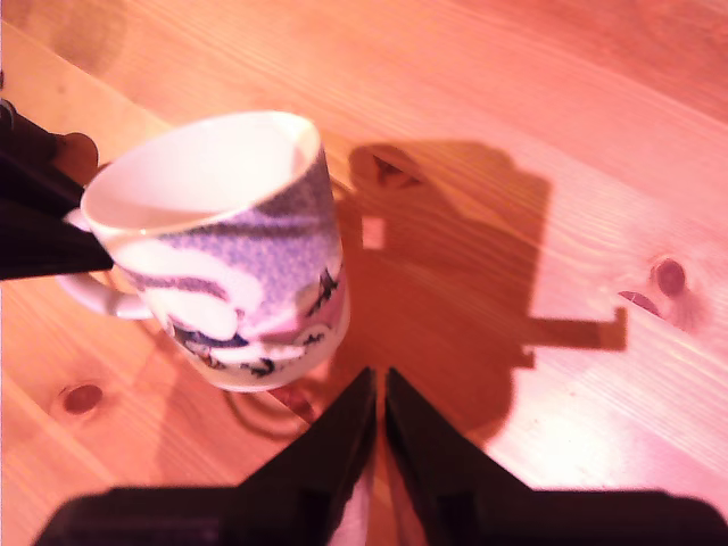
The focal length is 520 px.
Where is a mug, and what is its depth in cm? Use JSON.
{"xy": [206, 273], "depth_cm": 16.2}
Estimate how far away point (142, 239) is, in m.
0.153
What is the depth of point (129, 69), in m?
0.329
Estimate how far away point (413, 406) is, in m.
0.107
